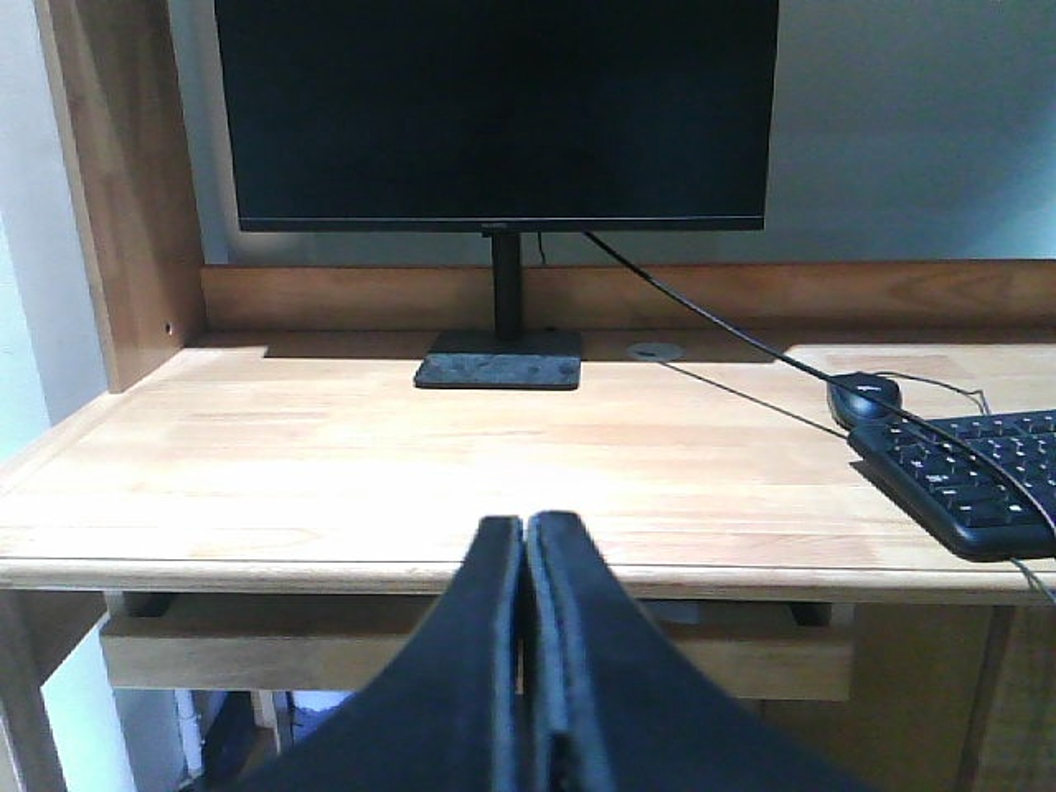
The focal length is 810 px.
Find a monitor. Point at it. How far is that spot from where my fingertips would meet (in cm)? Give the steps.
Where the fingertips would meet: at (530, 571), depth ≈ 12.0 cm
Monitor: at (497, 116), depth ≈ 81.5 cm
Ahead = object depth - fingertip depth = 81.5 - 12.0 = 69.5 cm
Right of the fingertips ≈ -3.3 cm
Down from the fingertips ≈ -28.3 cm
Straight-line distance = √(ahead² + right² + down²) = √(69.5² + (-3.3)² + (-28.3)²) = 75.1 cm
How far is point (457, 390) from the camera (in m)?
0.844
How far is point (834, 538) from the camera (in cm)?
57.3
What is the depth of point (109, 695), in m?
0.973
